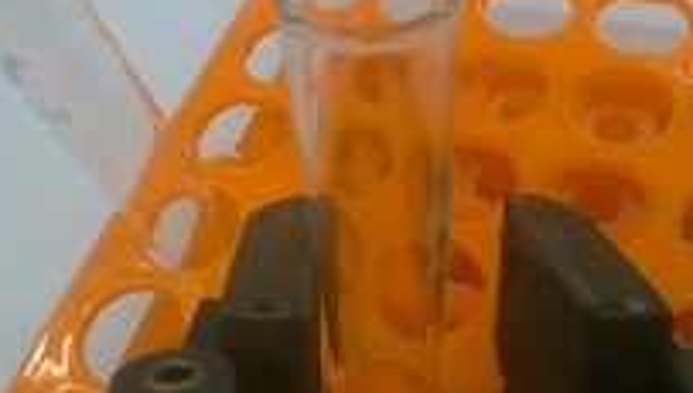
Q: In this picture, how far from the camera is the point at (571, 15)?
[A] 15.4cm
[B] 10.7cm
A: A
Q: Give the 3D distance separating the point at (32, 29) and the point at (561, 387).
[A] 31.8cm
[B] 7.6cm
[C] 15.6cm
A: B
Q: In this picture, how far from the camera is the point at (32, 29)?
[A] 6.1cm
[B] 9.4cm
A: B
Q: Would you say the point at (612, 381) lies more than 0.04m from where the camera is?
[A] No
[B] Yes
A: B
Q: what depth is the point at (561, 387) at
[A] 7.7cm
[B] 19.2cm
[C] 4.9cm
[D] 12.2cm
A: A
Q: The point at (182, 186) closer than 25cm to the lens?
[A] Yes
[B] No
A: A
